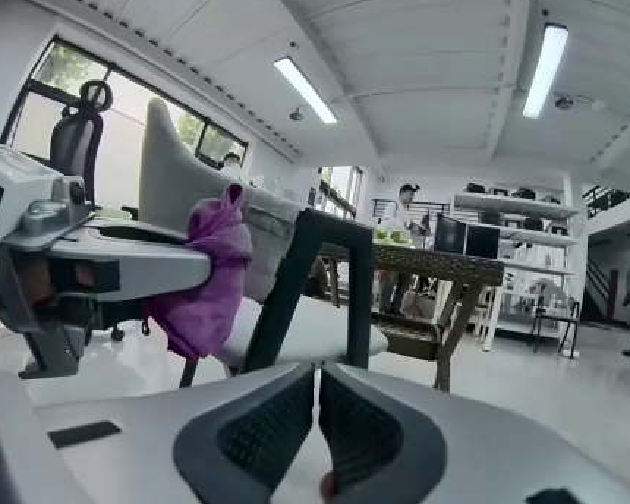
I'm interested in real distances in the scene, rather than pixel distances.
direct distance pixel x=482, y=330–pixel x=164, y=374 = 3.27 m
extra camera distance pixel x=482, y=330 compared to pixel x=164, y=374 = 1.49 m
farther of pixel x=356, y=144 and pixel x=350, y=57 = Pixel x=356, y=144
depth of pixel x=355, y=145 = 4.03 m
